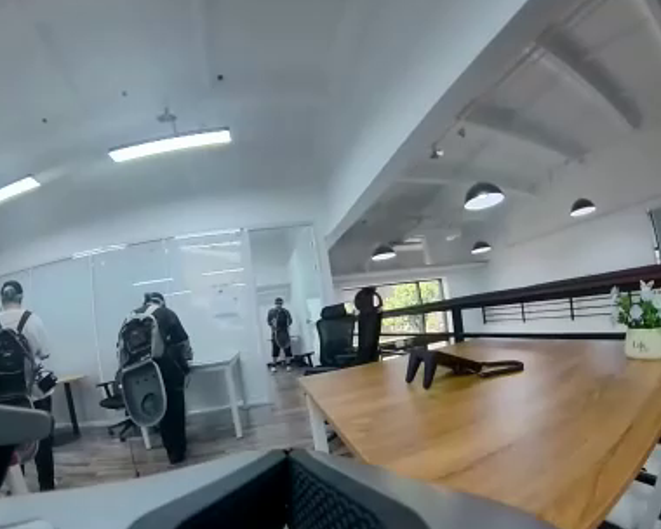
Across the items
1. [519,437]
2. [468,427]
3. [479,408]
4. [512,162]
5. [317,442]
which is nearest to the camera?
[519,437]

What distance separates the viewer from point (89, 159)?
101.72 inches

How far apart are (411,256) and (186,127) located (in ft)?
15.618

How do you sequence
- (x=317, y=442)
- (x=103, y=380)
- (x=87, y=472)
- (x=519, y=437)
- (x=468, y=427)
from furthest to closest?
(x=103, y=380)
(x=87, y=472)
(x=317, y=442)
(x=468, y=427)
(x=519, y=437)

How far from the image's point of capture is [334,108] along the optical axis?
303.4 centimetres

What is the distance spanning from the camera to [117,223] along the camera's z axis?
9.759 ft

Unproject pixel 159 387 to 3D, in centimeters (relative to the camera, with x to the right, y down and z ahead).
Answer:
(-117.1, 81.0, 144.0)

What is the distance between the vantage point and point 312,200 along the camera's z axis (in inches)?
148.78

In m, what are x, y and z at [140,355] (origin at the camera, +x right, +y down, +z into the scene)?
(-1.400, 0.629, 1.556)

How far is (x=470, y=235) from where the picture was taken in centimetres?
594.1

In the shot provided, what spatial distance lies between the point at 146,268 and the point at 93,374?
1624 mm

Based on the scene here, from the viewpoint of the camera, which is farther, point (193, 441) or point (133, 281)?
point (133, 281)

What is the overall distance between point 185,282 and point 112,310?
1.082 m

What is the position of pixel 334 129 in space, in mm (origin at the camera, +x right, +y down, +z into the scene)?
(80, -1644, 3184)

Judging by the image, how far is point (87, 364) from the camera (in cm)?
242.0

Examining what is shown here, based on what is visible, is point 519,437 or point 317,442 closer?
point 519,437

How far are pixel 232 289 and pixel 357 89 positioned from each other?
8.784 ft

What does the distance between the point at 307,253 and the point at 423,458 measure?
11.792 ft

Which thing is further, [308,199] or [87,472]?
[308,199]

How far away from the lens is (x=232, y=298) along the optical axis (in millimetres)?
3247

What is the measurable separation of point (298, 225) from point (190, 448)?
297.6 centimetres

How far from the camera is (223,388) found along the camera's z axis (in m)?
2.766

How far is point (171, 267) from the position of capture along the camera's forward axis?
122.14 inches
